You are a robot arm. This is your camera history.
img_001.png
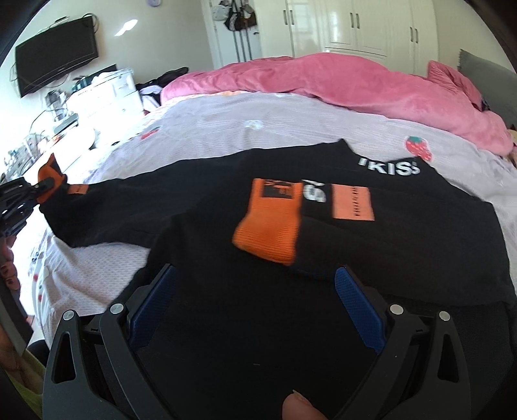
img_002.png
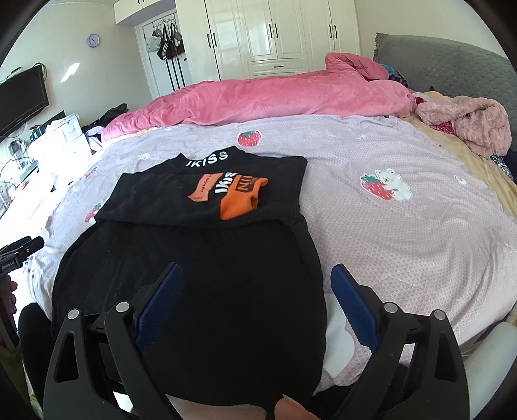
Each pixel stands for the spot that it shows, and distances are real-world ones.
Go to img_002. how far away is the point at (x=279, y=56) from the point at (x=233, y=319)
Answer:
2846 mm
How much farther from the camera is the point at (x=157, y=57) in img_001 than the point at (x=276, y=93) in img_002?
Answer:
1072 mm
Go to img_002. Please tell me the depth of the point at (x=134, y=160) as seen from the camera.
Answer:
497 mm
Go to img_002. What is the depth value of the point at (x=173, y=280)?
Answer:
97 mm
